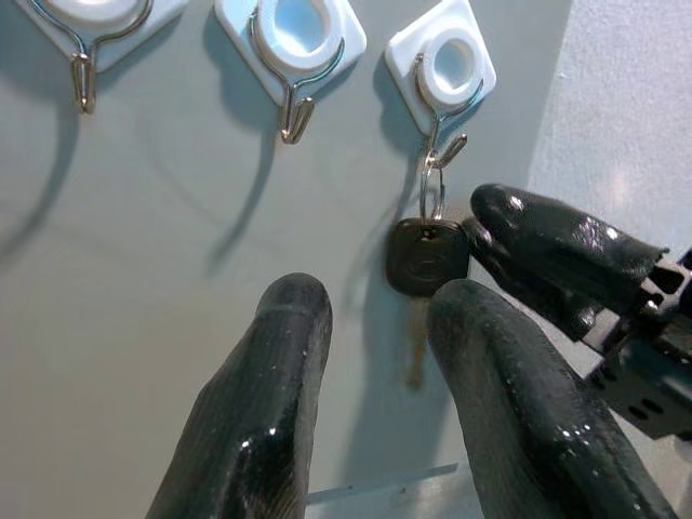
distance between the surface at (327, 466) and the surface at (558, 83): 8.8 inches.
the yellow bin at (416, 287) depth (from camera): No yellow bin visible.
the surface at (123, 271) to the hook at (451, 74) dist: 5.6 inches.
